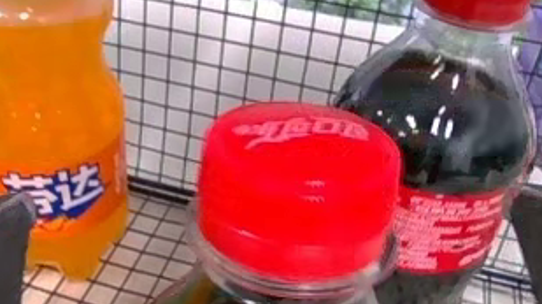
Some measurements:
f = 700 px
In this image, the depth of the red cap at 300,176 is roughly 9.3 centimeters.
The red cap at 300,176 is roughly 2.8 centimeters across.
